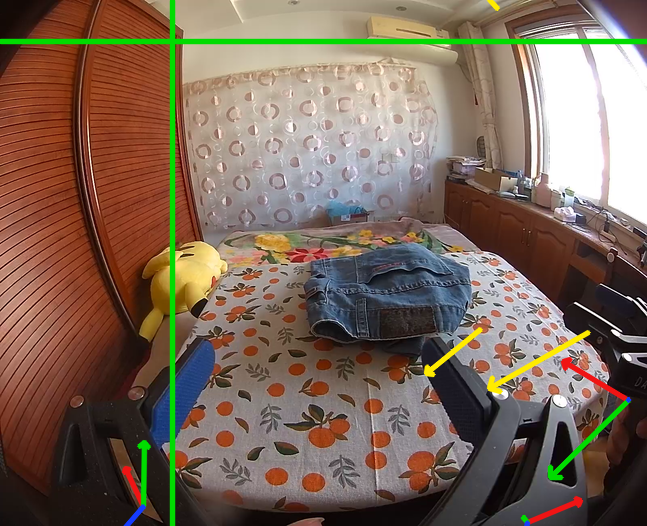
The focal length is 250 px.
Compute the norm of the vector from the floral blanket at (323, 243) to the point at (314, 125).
1.17 metres.
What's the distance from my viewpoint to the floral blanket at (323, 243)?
1.32 metres.
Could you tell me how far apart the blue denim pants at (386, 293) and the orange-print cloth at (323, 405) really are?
0.16 metres.
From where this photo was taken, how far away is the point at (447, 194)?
2.07 metres.
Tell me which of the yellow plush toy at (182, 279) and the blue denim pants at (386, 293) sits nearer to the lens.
The blue denim pants.
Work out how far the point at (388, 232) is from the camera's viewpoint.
1.41 metres.
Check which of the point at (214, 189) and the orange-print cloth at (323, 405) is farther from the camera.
The point at (214, 189).
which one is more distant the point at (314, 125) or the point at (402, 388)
The point at (314, 125).
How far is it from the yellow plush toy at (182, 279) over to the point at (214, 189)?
1.57 metres.
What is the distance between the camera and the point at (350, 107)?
1.74 metres.
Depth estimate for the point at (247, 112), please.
1.70 metres.
